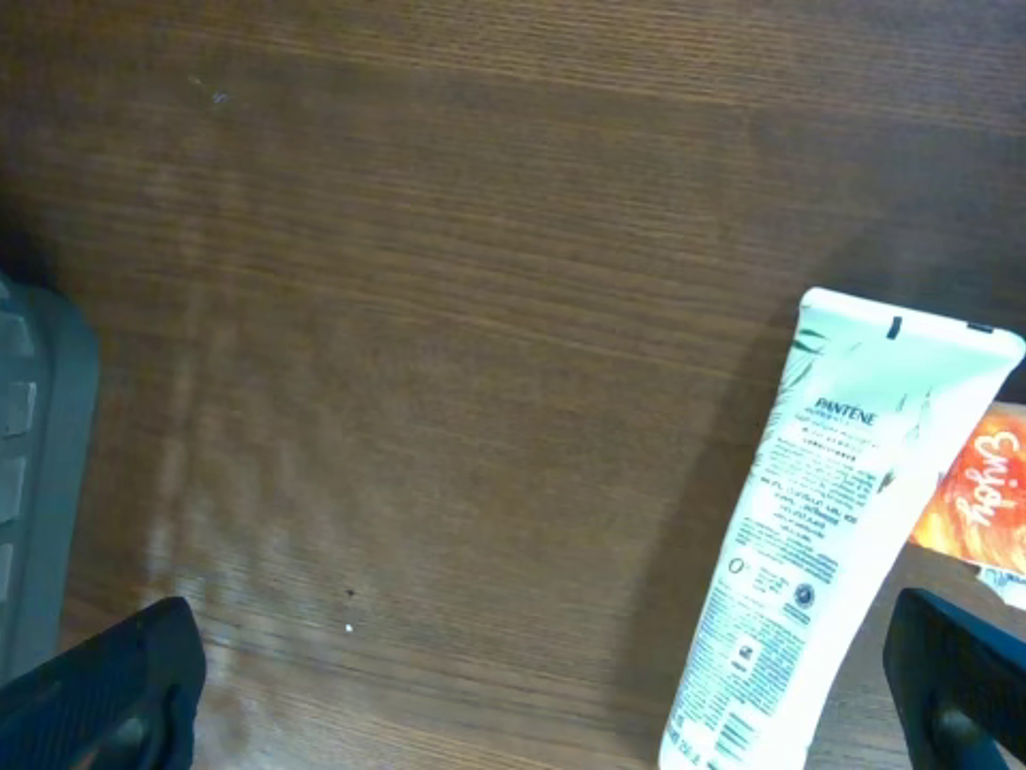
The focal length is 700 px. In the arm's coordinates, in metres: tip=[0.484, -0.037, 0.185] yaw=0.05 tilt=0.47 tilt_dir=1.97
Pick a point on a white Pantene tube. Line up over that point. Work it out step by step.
White Pantene tube: pixel (896, 371)
Spot straight below the gripper: (626, 460)
Gap right in the picture ≈ 0.092 m
Gap up in the picture ≈ 0.036 m
Picture right, in the arm's axes = (cos(yaw), sin(yaw)) = (cos(0.05), sin(0.05)) = (0.999, 0.050)
Picture up, in the arm's axes = (-sin(yaw), cos(yaw)) = (-0.050, 0.999)
Move = gap right * picture right + gap up * picture up = 0.092 * (0.999, 0.050) + 0.036 * (-0.050, 0.999) = (0.090, 0.041) m
Goal = tip + move = (0.484, -0.037) + (0.090, 0.041) = (0.574, 0.004) m
Length of the move = sqrt(0.090^2 + 0.041^2) = 0.099 m
Already lined up (within 0.02 m)? 0.099 >= 0.02, so no
